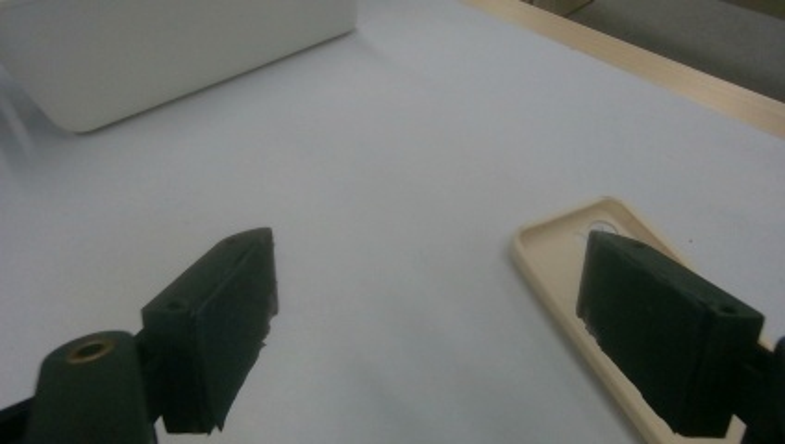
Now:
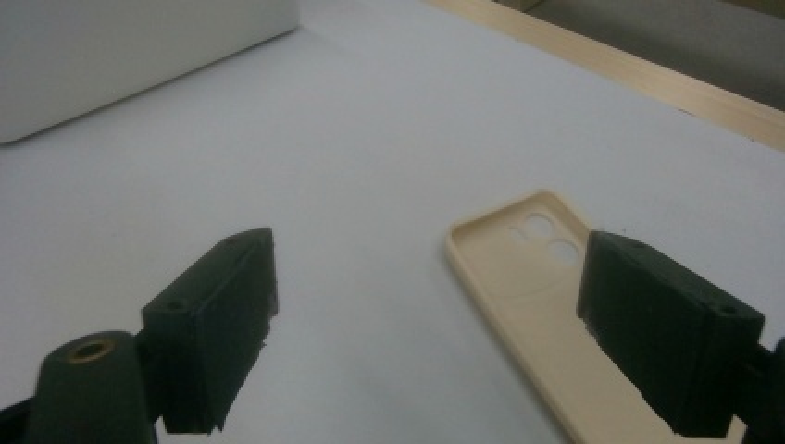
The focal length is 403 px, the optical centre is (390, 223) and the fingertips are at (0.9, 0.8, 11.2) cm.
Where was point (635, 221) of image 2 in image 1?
[701, 230]
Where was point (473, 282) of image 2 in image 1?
[543, 285]
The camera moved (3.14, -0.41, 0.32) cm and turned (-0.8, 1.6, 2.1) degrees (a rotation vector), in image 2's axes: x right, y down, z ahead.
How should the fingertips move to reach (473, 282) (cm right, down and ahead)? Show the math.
Same point in image 1: (543, 285)
Lens distortion: small
Corrected for the turn = (543, 285) rotated by (0.8, -1.6, -2.1) degrees = (532, 273)
Parallax in x = 532 - 473 = 59 px
Pixels from centre = 532 - 390 = 142 px
Depth = (focal length * move right - pixels from centre * move ahead) / parallax = (403 * 3.14 - 142 * 0.32) / 59 = (1265.42 - 45.44) / 59 = 1219.98 / 59 = 20.7 cm
Right of the camera = (x - centre x) * depth / focal length = (473 - 390) * 20.7 / 403 = 4.3 cm
Down from the camera = (y - centre y) * depth / focal length = (282 - 223) * 20.7 / 403 = 3.0 cm
Offset = (right, down, depth) - fingertips = (4.3, 3.0, 20.7) - (0.9, 0.8, 11.2) = (3.4, 2.2, 9.5) cm
Is that point where the fingertips would close? no
